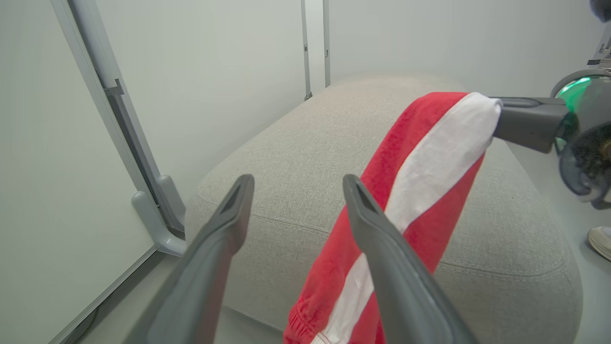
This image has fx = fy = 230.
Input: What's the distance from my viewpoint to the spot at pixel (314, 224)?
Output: Depth: 294 millimeters.
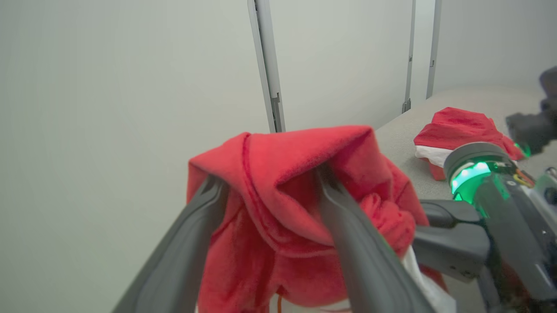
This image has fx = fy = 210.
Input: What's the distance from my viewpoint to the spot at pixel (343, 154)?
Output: Depth: 89 millimeters.
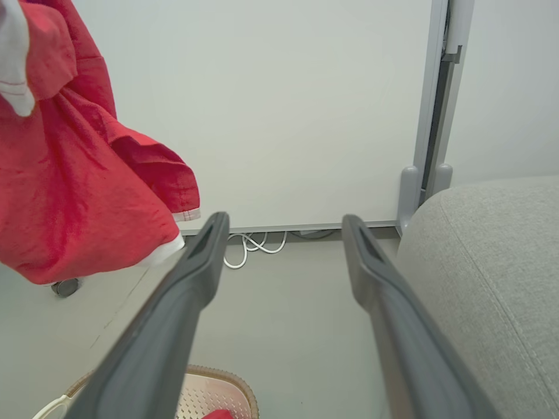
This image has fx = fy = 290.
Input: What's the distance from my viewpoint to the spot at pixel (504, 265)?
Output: Depth: 264 millimeters.
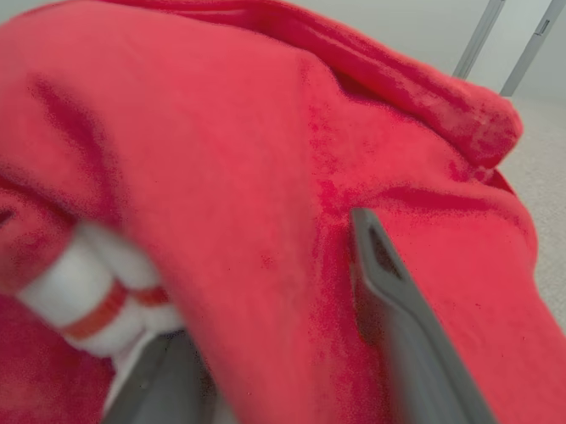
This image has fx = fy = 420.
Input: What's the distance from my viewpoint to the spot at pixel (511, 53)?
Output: Depth: 1031 millimeters.
